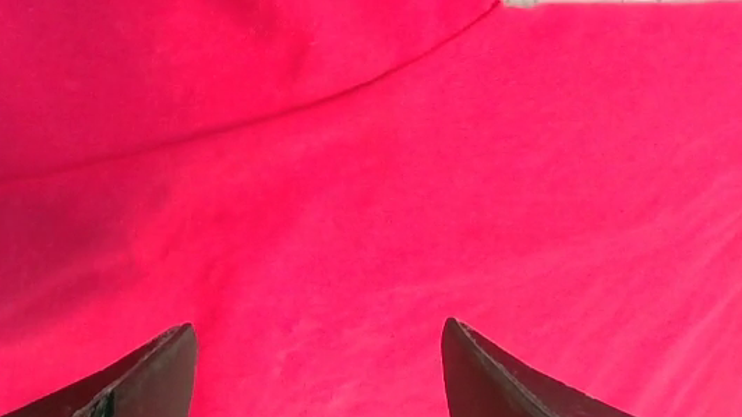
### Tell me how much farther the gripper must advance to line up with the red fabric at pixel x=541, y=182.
The red fabric at pixel x=541, y=182 is 10 centimetres ahead.

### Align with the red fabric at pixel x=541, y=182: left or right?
From what I can see, right.

